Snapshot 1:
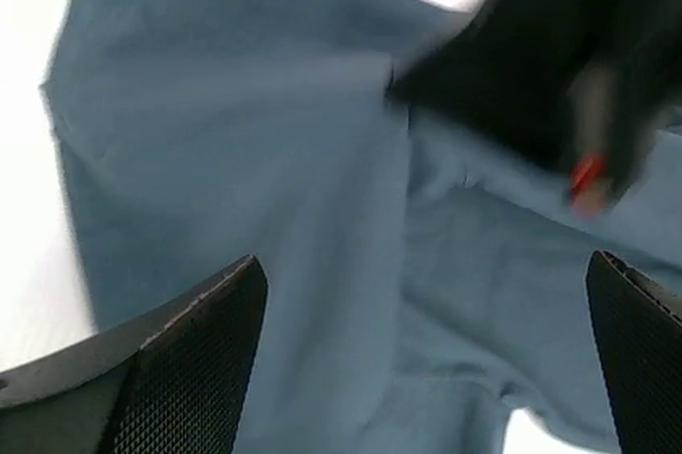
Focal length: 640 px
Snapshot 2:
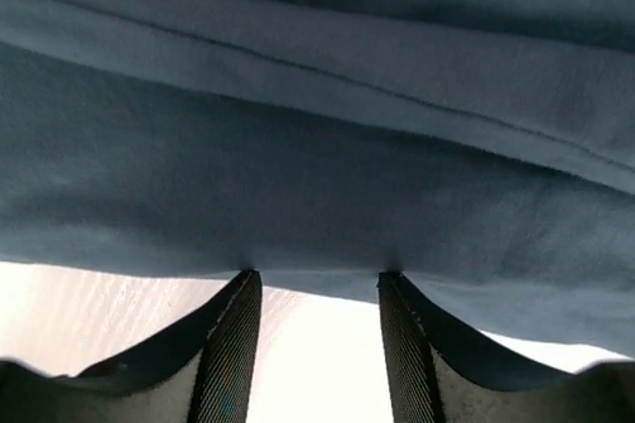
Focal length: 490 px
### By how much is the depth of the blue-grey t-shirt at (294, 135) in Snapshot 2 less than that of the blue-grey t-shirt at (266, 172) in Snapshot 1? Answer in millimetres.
224 millimetres

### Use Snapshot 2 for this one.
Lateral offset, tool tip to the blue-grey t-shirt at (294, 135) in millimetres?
Left: 5 millimetres

